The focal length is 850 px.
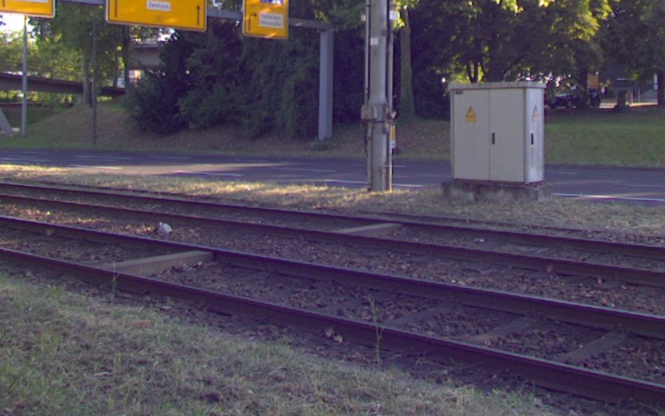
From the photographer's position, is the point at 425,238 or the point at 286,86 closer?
the point at 425,238

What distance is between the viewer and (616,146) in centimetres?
3150

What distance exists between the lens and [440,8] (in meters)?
42.8

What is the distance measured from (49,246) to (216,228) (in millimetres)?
2290

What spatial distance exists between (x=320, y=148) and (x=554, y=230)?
28.8 meters

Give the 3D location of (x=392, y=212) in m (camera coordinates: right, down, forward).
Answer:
(0.91, 0.06, 12.88)

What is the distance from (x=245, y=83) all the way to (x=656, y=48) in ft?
83.8

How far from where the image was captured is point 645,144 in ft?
103

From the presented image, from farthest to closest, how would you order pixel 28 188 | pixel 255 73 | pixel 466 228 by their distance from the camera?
1. pixel 255 73
2. pixel 28 188
3. pixel 466 228

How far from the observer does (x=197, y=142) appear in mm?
47094

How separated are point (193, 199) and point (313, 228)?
4.16 meters

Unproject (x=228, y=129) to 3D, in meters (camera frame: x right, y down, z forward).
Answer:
(-5.71, -4.25, 46.96)

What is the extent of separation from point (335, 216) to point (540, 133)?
3.27 metres

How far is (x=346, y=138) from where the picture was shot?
40639 millimetres

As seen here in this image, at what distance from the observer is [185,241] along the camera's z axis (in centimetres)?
1081

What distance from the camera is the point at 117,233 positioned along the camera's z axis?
464 inches

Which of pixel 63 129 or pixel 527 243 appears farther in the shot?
pixel 63 129

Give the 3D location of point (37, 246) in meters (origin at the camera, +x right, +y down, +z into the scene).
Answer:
(-3.62, 0.45, 10.60)

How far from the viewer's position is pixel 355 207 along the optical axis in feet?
44.1

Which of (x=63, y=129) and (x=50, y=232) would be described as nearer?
(x=50, y=232)

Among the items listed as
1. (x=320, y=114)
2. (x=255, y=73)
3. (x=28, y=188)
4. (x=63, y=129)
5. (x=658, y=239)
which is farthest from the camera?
(x=63, y=129)

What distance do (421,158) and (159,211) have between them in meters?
20.3

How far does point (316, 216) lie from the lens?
12767 mm
